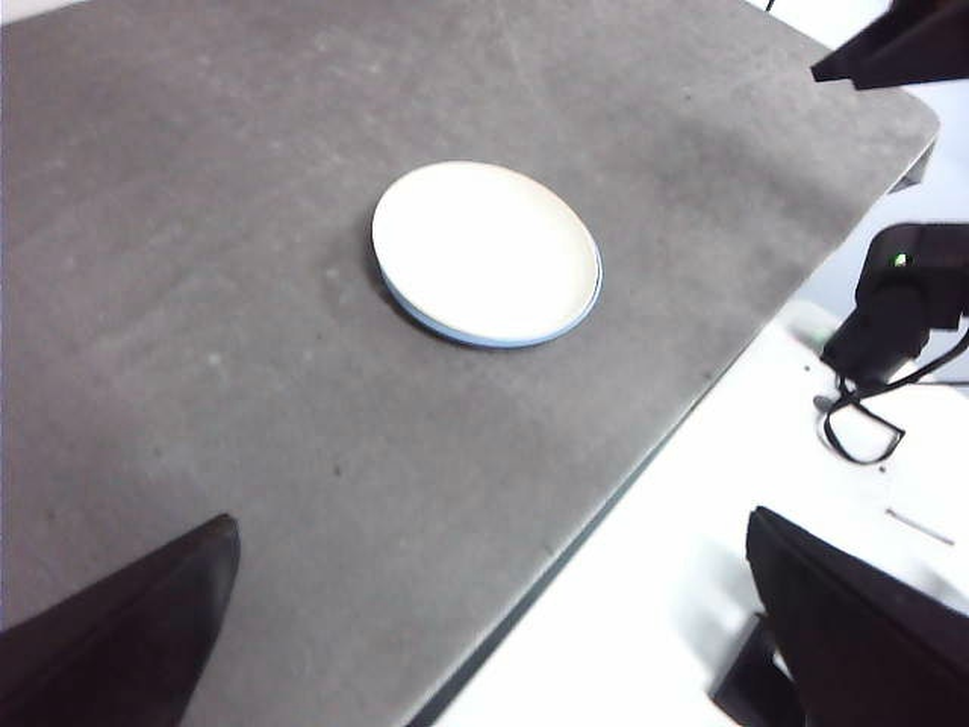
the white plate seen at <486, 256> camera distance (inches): 24
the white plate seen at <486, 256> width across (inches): 8
